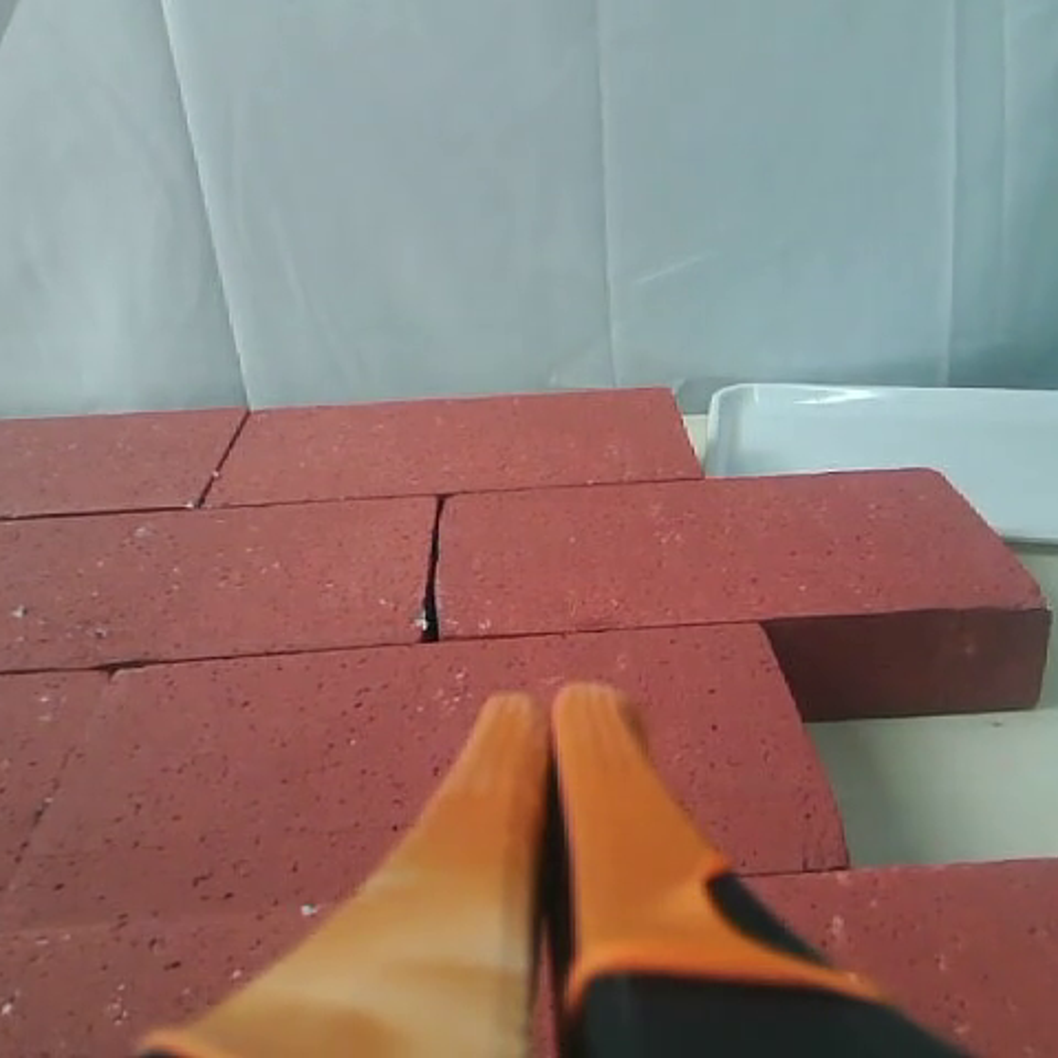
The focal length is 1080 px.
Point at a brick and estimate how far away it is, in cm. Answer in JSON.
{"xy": [895, 607], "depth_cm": 41.7}
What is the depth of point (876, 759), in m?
0.415
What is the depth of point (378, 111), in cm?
64.7
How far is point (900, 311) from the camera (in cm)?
71.3
